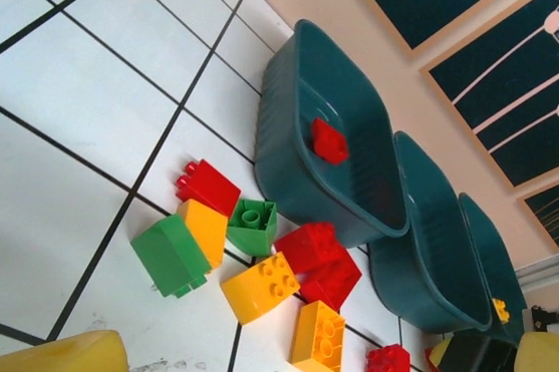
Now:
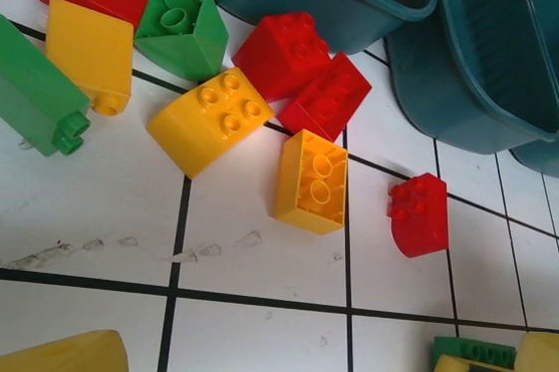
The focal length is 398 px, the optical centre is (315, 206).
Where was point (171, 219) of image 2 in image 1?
[227, 353]
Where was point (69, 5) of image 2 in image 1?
[198, 203]
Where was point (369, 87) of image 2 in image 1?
[360, 274]
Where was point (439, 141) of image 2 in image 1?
[402, 320]
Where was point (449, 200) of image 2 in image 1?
[410, 368]
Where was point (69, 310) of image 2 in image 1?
out of view
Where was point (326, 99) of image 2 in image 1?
[333, 280]
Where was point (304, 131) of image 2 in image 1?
[319, 302]
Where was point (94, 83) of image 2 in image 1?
[204, 254]
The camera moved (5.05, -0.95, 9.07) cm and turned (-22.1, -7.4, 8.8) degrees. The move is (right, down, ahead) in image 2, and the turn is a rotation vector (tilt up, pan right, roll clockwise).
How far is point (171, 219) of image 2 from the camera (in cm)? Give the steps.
Match in image 1: (227, 353)
Lens distortion: small
Without the rotation = (227, 353) rotated by (22.1, 7.4, -8.8) degrees = (294, 199)
Shift in x = 294 − 171 = 123 px
Pixels from centre = 294 − 315 = -21 px
Depth = (focal length × move right − pixels from centre × move ahead) ÷ shift = (398 × 5.05 − (-21) × 9.07) ÷ 123 = (2009.9 − (-190.47)) ÷ 123 = 2200.37 ÷ 123 = 17.9 cm
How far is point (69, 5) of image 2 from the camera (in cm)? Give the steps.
Match in image 1: (198, 203)
Lens distortion: small
Without the rotation = (198, 203) rotated by (22.1, 7.4, -8.8) degrees = (235, 59)
Shift in x = 235 − 69 = 166 px
Pixels from centre = 235 − 315 = -80 px
Depth = (focal length × move right − pixels from centre × move ahead) ÷ shift = (398 × 5.05 − (-80) × 9.07) ÷ 166 = (2009.9 − (-725.6)) ÷ 166 = 2735.5 ÷ 166 = 16.5 cm
